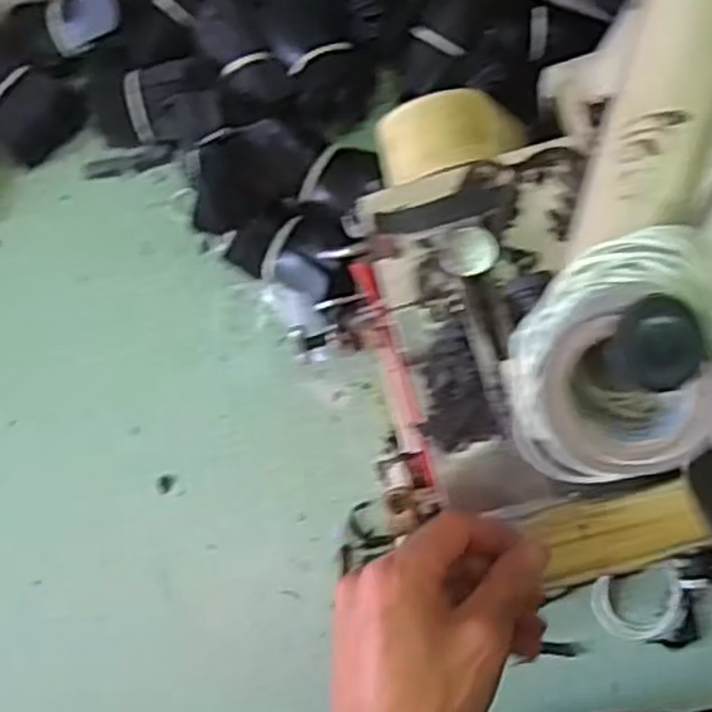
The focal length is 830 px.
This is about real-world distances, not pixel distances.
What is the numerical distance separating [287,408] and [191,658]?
0.588 ft

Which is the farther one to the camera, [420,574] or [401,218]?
[401,218]

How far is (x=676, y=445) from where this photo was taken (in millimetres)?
206

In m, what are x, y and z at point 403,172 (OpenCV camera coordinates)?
(0.026, -0.095, 0.437)

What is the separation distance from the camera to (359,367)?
0.56 metres

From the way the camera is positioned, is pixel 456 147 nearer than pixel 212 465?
Yes

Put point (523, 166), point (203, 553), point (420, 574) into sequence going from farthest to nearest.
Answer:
point (203, 553), point (523, 166), point (420, 574)

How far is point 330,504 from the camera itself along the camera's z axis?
55.1 centimetres

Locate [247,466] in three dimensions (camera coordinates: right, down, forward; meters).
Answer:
(-0.071, 0.075, 0.560)

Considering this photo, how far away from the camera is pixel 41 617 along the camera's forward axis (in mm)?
577

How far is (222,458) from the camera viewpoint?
1.846 ft

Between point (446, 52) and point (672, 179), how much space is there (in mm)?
286

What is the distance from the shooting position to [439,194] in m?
0.42

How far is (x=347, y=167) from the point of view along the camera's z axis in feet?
1.79

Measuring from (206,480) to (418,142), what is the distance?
0.27 meters

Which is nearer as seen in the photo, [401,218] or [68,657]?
[401,218]

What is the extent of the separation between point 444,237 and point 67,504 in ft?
1.07

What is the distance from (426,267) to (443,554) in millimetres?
145

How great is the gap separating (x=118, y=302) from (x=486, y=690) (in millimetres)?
377

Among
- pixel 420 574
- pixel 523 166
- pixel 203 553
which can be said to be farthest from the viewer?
pixel 203 553

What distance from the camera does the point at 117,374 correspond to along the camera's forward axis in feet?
1.90

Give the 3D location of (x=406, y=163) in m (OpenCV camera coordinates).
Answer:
(0.028, -0.099, 0.434)

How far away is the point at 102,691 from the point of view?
1.902ft
